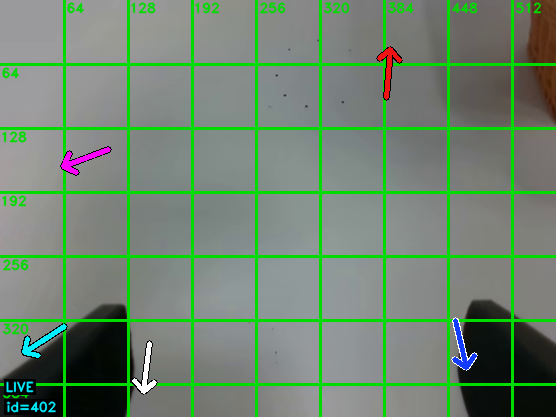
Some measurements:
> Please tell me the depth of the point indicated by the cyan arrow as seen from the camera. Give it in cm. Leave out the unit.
32.5
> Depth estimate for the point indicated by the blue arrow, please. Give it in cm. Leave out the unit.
9.8
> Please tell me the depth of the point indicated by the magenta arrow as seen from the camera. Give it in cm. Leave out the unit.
41.3
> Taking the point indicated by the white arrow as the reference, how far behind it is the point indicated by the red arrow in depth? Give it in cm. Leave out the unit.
16.9
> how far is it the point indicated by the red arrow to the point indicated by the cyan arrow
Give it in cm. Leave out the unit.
44.8
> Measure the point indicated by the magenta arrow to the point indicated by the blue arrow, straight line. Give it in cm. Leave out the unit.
40.5
